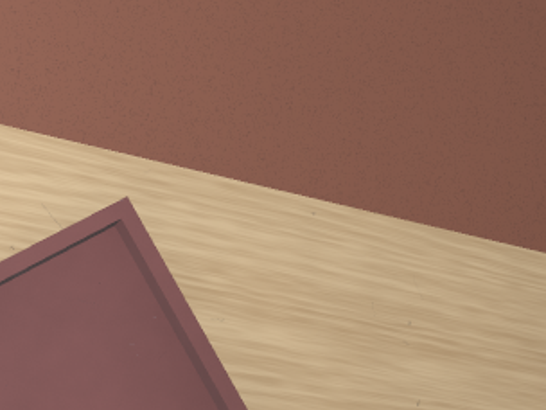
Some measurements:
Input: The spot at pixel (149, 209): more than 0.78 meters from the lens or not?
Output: no
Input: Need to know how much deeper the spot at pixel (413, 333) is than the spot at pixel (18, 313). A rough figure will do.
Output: 0.07 meters
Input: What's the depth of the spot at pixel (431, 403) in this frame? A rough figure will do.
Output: 0.49 meters
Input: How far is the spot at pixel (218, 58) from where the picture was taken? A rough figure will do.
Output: 0.50 meters
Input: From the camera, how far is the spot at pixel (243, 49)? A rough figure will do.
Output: 0.50 meters
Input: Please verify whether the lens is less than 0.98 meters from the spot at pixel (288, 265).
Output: yes
